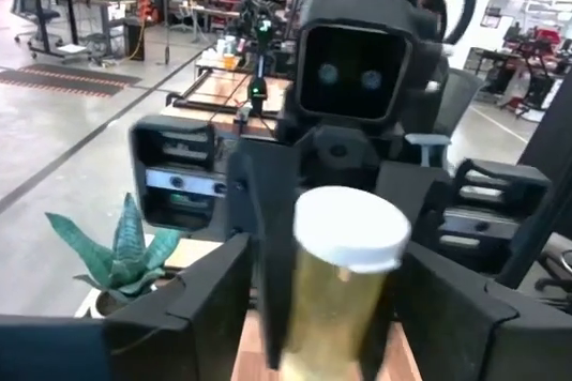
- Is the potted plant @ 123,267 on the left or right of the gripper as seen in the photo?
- From what I can see, left.
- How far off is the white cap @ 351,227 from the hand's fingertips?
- 0.030 m from the fingertips.
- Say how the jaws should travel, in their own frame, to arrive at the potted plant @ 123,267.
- Shift 0.244 m left, 0.204 m down and 0.312 m forward.
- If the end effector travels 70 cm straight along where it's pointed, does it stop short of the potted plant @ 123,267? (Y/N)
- N
